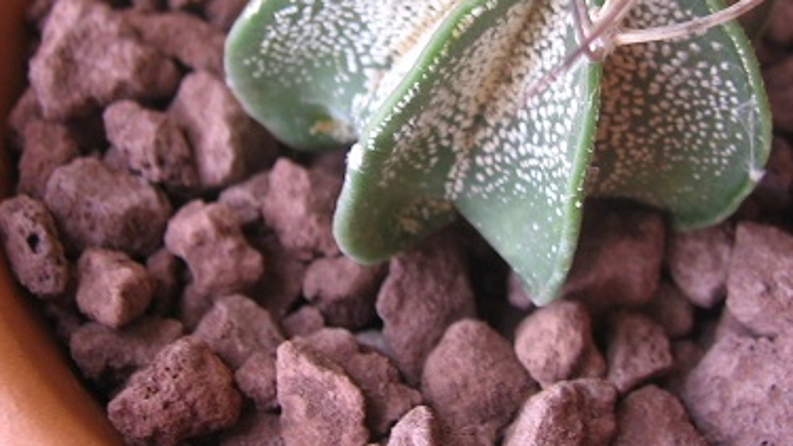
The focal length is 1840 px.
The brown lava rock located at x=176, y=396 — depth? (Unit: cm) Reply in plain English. The brown lava rock located at x=176, y=396 lies at roughly 18.2 cm from the camera.
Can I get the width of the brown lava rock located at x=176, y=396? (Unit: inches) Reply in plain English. Side to side, the width of the brown lava rock located at x=176, y=396 is about 0.3 in.
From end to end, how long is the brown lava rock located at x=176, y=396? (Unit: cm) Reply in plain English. The real-world length of the brown lava rock located at x=176, y=396 comes to approximately 1.3 cm.
